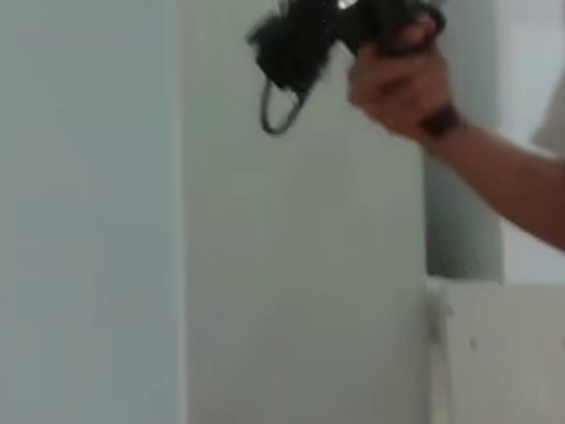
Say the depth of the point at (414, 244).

195 centimetres

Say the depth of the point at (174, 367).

80 centimetres

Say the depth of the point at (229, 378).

190 centimetres

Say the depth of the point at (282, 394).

190 centimetres

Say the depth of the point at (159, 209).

80 centimetres

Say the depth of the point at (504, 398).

186 centimetres

